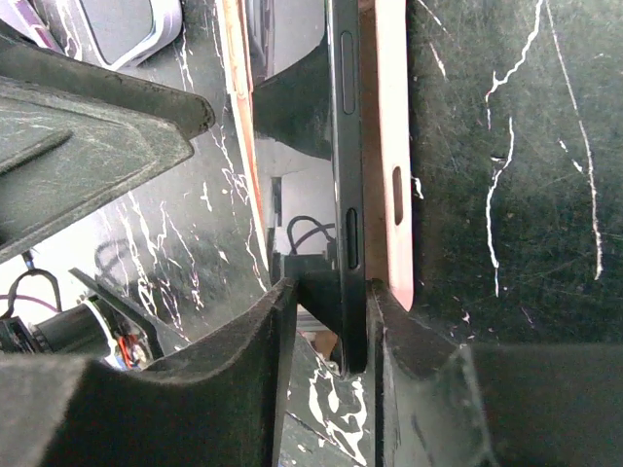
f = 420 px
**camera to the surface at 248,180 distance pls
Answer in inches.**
7.3 in, roughly.

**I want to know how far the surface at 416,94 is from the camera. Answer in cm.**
Depth: 12.3 cm.

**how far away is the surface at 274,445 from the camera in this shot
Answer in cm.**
Depth: 10.7 cm.

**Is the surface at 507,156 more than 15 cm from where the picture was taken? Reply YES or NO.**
NO.

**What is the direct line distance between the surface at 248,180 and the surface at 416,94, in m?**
Looks like 0.086 m.

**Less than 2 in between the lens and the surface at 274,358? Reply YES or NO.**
NO.

